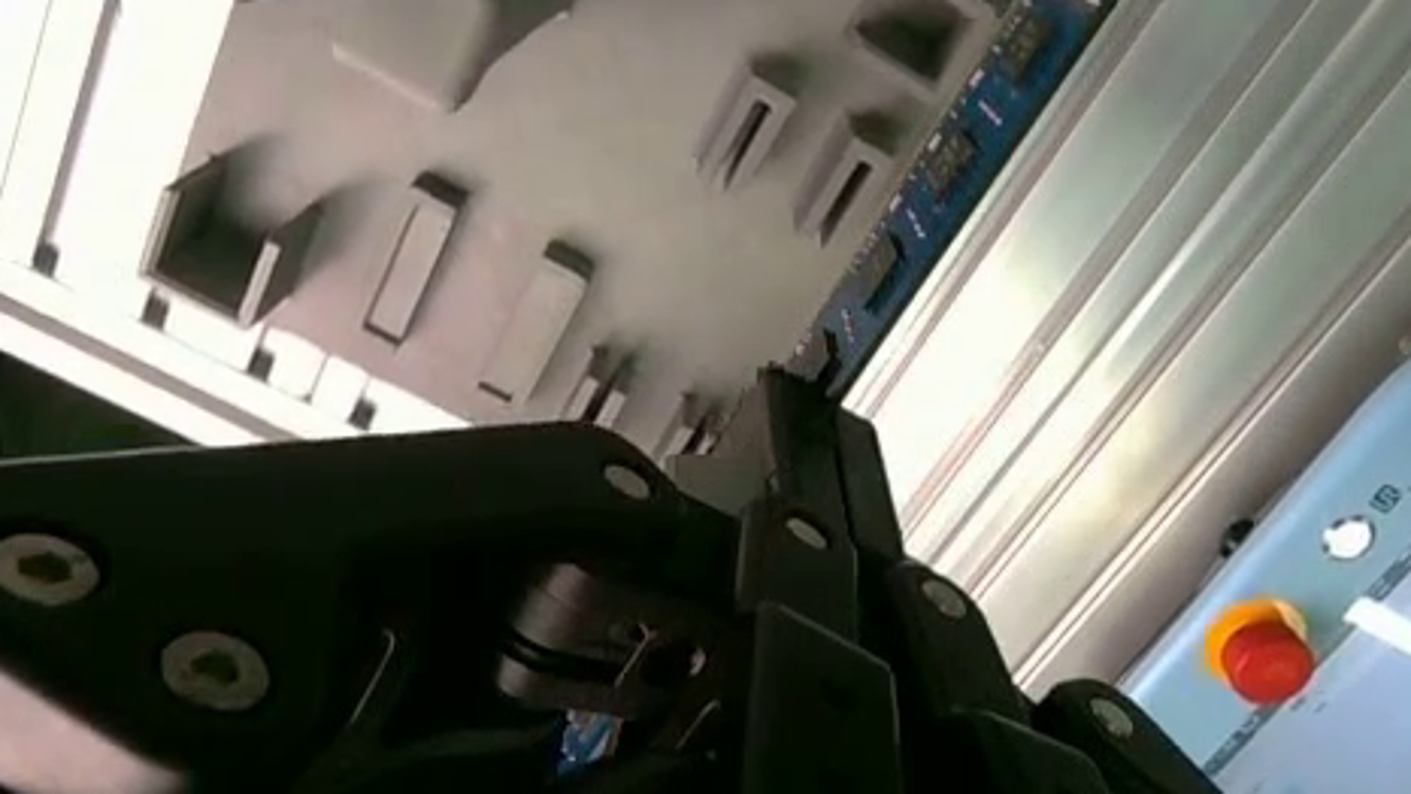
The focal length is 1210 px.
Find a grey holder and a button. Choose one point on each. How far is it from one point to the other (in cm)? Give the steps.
Grey holder: at (240, 271), depth ≈ 39.7 cm
Button: at (1270, 659), depth ≈ 41.2 cm
Gap across the image ≈ 37.3 cm
Depth gap = 41.2 - 39.7 = 1.5 cm
Total distance = sqrt(gap across the image^2 + depth gap^2) = sqrt(37.3^2 + 1.5^2) = 37.3 cm
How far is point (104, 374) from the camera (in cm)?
43.8
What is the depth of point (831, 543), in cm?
12.5
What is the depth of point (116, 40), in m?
0.38
